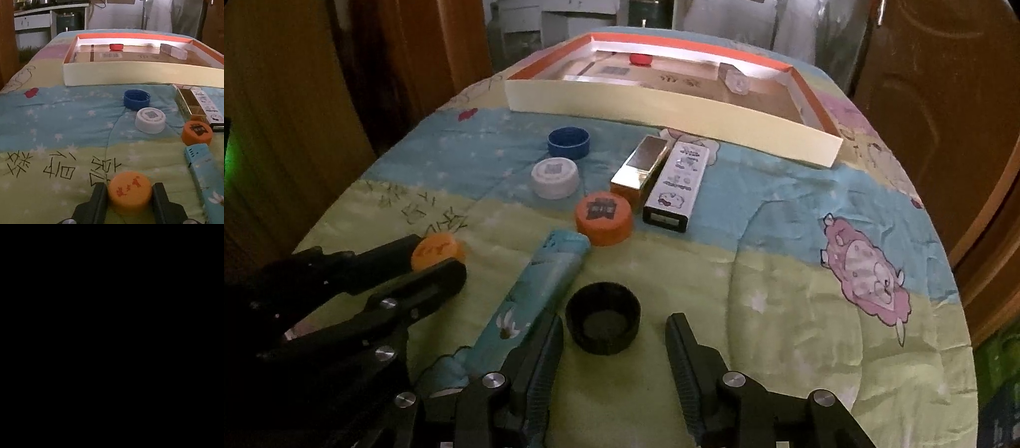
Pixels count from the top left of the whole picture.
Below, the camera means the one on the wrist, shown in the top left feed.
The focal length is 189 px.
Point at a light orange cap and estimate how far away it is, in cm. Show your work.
Position in the image: (129, 196)
Opposite edges: (108, 193), (151, 191)
Apparent span = √((151 − 108)² + (193 − 191)²) = 43 px
Real span ≈ 2.7 cm
Depth = focal length × real span / apparent span = 189 × 2.7 / 43 = 11.9 cm
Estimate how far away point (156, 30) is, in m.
1.366
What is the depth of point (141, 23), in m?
1.870
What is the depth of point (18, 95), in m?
0.212
